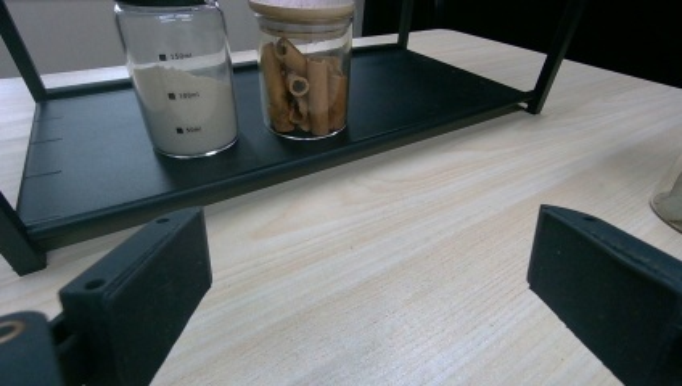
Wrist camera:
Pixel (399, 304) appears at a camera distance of 148 millimetres.
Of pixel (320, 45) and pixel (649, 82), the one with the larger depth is pixel (649, 82).
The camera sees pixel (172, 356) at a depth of 125 millimetres.
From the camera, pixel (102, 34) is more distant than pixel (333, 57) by 978 millimetres.
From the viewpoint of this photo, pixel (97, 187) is 187 millimetres away.
